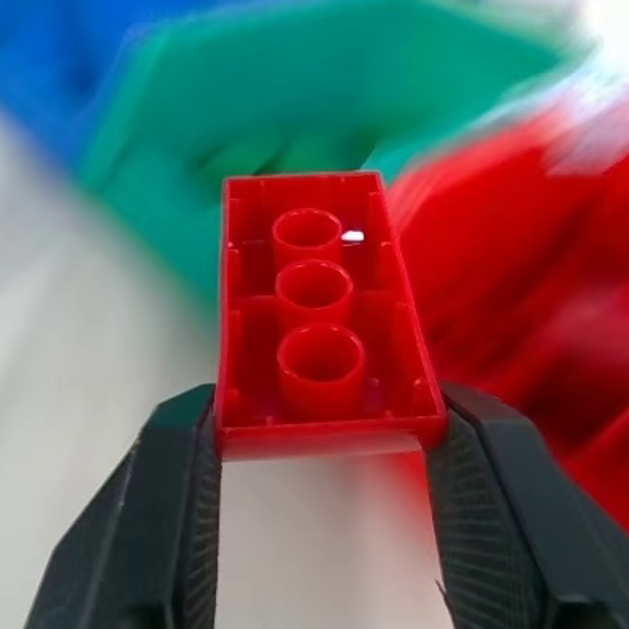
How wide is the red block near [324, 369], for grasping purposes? Roughly 2.9 cm
